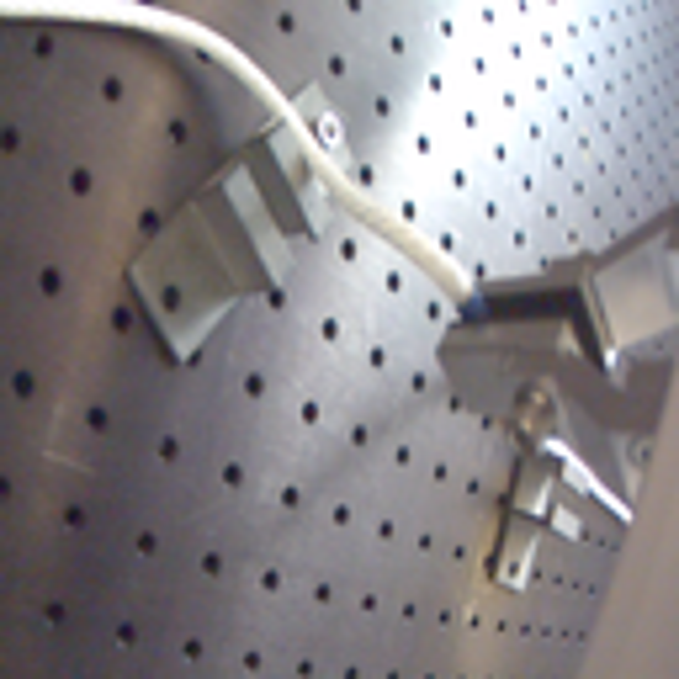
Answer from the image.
Question: What's the depth to the surface at [315, 352]?
1. 20 cm
2. 11 cm
Answer: 1

Question: closer one? the surface at [251, 145] / the surface at [522, 193]
1. the surface at [251, 145]
2. the surface at [522, 193]
Answer: 1

Question: Which is at less depth: the surface at [538, 61] or the surface at [421, 87]?
1. the surface at [421, 87]
2. the surface at [538, 61]
Answer: 1

Question: Based on this photo, what's the distance between the surface at [538, 61] and the surface at [251, 145]?
1. 13 cm
2. 9 cm
3. 19 cm
4. 28 cm
Answer: 3

Question: Is the surface at [326, 511] out past 9 cm from the camera?
1. No
2. Yes
Answer: 2

